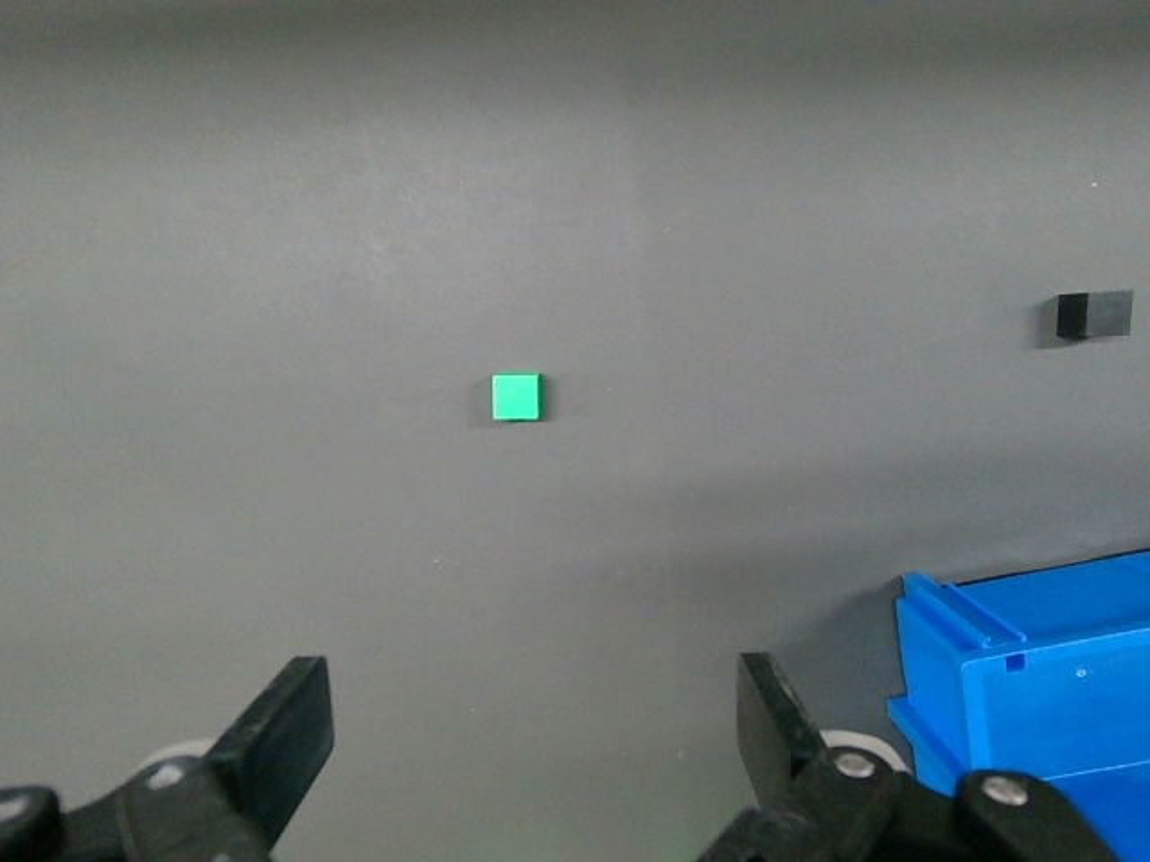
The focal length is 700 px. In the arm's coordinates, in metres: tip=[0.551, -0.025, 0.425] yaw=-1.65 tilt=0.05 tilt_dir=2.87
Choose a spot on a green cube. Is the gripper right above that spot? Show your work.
Green cube: pixel (516, 403)
Going straight down, the gripper lands at: (573, 444)
Error right in the image ≈ -0.046 m
Error up in the image ≈ 0.036 m
Image right, in the arm's axes = (cos(yaw), sin(yaw)) = (cos(-1.65), sin(-1.65)) = (-0.079, -0.997)
Image up, in the arm's axes = (-sin(yaw), cos(yaw)) = (0.997, -0.079)
Move = error right × image right + error up × image up = -0.046 × (-0.079, -0.997) + 0.036 × (0.997, -0.079) = (0.040, 0.043) m
Goal = tip + move = (0.551, -0.025) + (0.040, 0.043) = (0.591, 0.018) m
Length of the move = √(0.040² + 0.043²) = 0.059 m
Lined up (within 0.02 m)? 0.059 ≥ 0.02, so no
